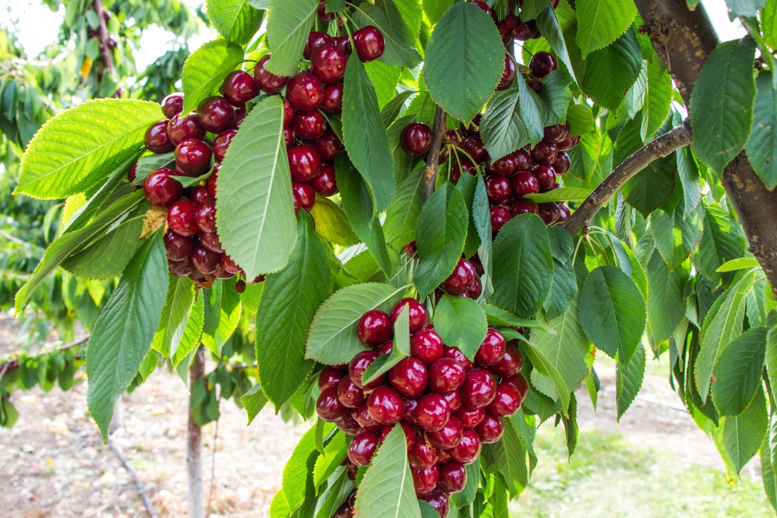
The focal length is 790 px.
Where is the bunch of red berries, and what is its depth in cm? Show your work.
Location: (423, 400)
Endpoints: (321, 393), (518, 407)
Apparent span = sqrt((518 - 321)^2 + (407 - 393)^2) = 197 px
Physical span ≈ 12.9 cm
Distance from the camera = focal length * physical span / apparent span = 790 * 12.9 / 197 = 51.7 cm
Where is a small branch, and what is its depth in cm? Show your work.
Location: (626, 174)
Endpoints: (564, 226), (688, 124)
Apparent span = sqrt((688 - 564)^2 + (226 - 124)^2) = 161 px
Physical span ≈ 12.9 cm
Distance from the camera = focal length * physical span / apparent span = 790 * 12.9 / 161 = 63.3 cm
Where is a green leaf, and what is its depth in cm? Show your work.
Location: (124, 330)
Endpoints: (102, 438), (158, 234)
Apparent span = sqrt((158 - 102)^2 + (438 - 234)^2) = 212 px
Physical span ≈ 12.8 cm
Distance from the camera = focal length * physical span / apparent span = 790 * 12.8 / 212 = 47.7 cm
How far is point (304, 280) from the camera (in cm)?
50.5
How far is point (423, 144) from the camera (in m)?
0.62
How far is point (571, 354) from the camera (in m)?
0.62
